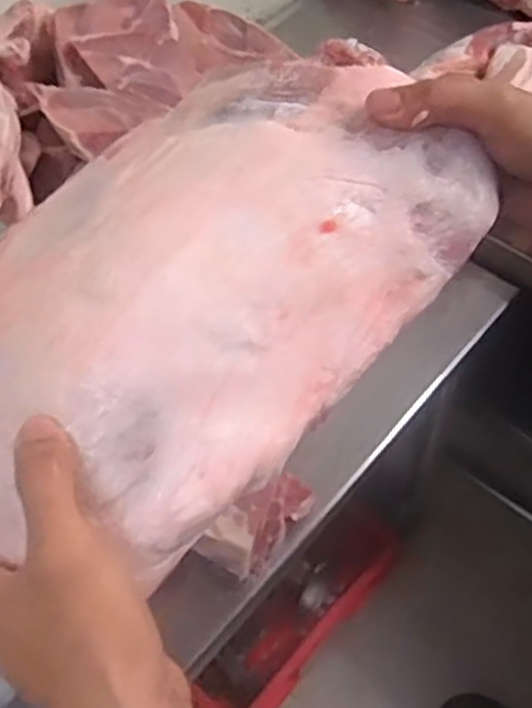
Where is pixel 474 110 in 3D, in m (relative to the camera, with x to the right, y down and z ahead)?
(0.098, -0.115, 0.364)

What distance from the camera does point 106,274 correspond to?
32.8 centimetres

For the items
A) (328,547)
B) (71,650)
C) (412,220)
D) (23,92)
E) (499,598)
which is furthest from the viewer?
(499,598)

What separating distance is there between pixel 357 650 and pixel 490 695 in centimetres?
26.3

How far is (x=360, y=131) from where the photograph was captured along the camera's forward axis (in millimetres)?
367

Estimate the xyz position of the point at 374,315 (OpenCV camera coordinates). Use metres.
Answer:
(0.049, -0.018, 0.359)

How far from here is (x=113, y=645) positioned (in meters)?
0.290

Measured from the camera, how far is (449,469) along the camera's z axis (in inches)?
64.35

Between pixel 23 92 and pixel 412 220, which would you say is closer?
pixel 412 220

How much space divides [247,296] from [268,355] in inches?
1.06

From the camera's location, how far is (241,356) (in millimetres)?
335

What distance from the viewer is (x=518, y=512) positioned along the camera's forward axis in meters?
1.636

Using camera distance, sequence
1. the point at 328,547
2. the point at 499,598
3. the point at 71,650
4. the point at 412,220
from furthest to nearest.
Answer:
the point at 499,598 > the point at 328,547 > the point at 412,220 > the point at 71,650

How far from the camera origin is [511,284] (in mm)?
1020

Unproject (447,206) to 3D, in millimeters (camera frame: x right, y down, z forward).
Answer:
(87, -71, 374)

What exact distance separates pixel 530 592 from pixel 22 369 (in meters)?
1.499

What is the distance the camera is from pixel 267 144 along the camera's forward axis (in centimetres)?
35.7

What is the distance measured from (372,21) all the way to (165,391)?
47.65 inches

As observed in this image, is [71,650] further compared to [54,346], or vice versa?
[54,346]

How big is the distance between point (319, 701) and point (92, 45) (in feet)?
4.012

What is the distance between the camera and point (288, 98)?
0.380 metres

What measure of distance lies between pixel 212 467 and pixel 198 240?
0.096m

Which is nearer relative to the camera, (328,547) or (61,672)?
(61,672)
